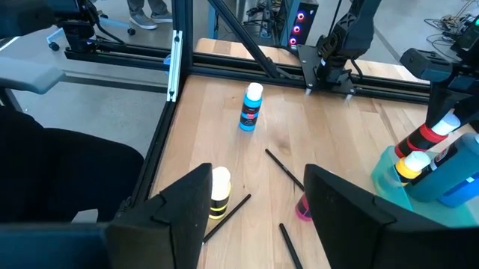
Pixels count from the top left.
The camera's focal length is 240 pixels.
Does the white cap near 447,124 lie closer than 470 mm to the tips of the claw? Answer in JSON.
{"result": true}

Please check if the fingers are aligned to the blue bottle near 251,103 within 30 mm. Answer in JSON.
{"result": false}

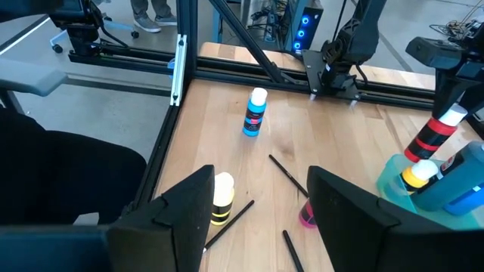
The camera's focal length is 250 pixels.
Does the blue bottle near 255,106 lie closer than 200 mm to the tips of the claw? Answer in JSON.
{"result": false}

